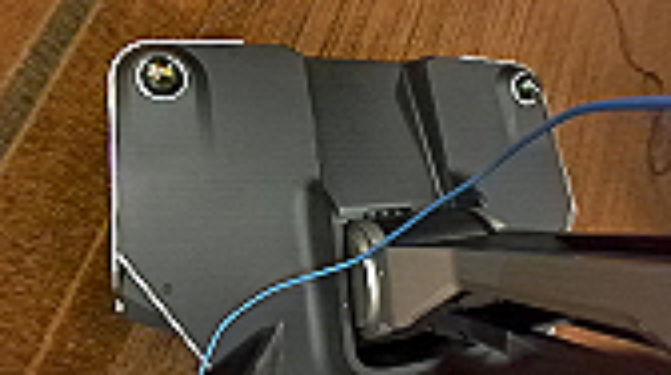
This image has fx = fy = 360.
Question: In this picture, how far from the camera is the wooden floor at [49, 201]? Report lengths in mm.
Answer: 601mm

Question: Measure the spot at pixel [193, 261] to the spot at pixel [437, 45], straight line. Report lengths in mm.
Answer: 811mm

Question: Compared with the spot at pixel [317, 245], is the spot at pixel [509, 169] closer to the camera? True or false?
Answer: false

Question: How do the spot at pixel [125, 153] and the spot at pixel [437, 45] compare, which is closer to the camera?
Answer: the spot at pixel [125, 153]

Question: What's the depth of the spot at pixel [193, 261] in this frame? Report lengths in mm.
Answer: 374mm

